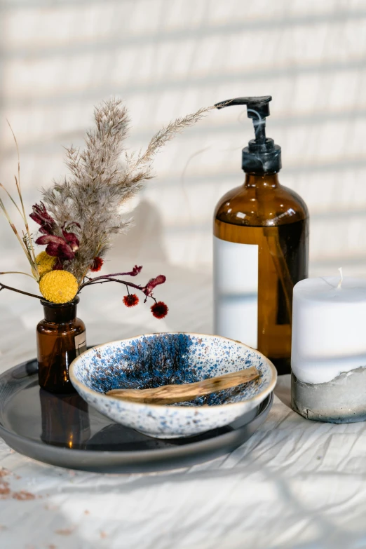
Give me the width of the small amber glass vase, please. About 3.6 centimetres.
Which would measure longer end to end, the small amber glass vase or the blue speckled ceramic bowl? The blue speckled ceramic bowl.
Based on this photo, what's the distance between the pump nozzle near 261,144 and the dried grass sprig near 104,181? About 12.8 centimetres.
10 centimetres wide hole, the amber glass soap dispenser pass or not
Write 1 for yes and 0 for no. 1
